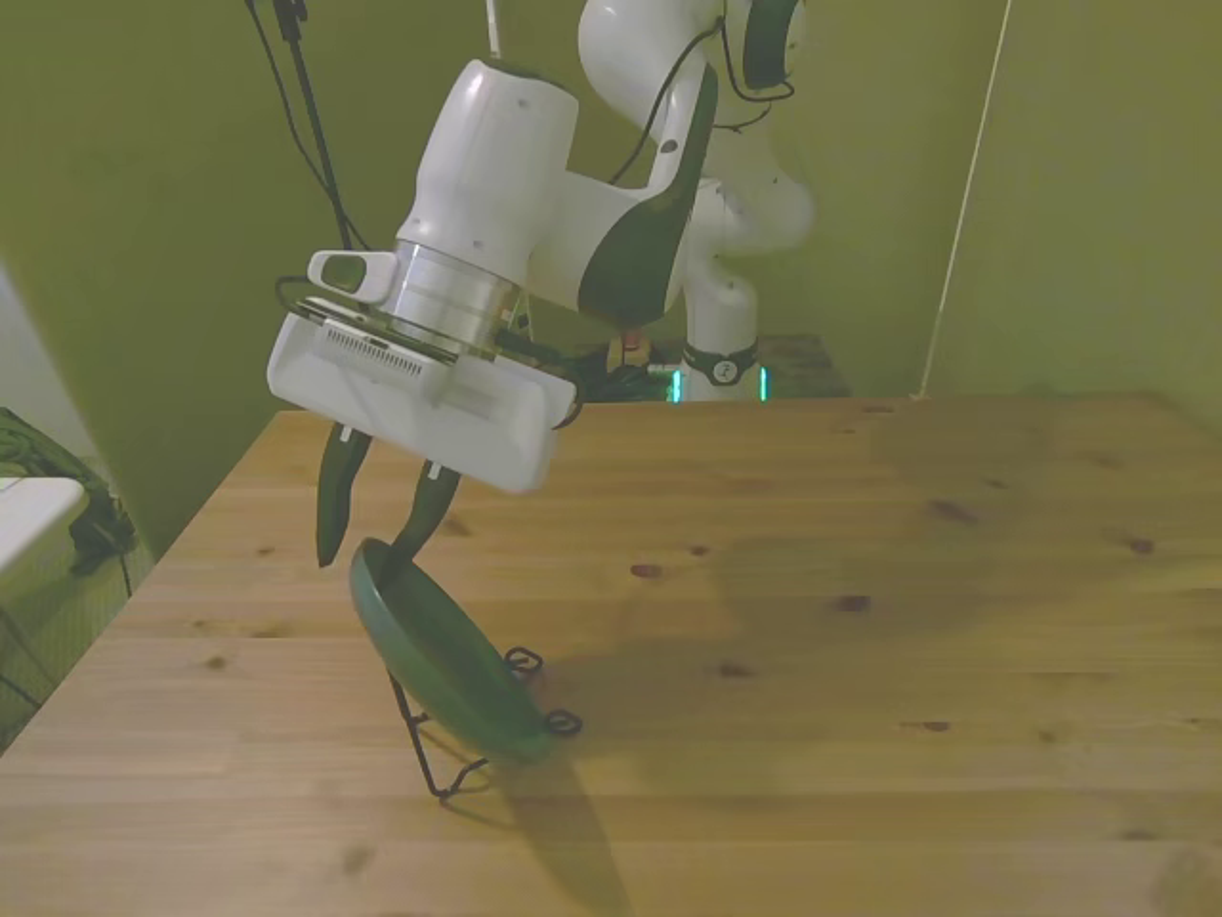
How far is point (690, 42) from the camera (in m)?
0.602
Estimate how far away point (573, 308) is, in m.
0.554
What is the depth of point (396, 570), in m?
0.497
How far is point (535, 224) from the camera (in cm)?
47.0
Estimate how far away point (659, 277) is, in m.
0.520
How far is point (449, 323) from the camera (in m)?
0.454
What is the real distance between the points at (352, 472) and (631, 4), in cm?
43.1
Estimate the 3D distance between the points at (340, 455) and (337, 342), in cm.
7.5
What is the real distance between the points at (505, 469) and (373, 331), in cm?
12.4
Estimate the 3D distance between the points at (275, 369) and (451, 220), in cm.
16.1
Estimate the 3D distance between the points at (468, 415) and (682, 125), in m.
0.290
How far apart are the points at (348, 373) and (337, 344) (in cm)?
2.2
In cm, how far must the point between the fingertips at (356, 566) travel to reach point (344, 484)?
5.8
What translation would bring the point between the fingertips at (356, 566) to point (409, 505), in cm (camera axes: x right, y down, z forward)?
4.3, -4.3, -2.2
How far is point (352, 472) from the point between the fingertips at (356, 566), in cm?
6.5
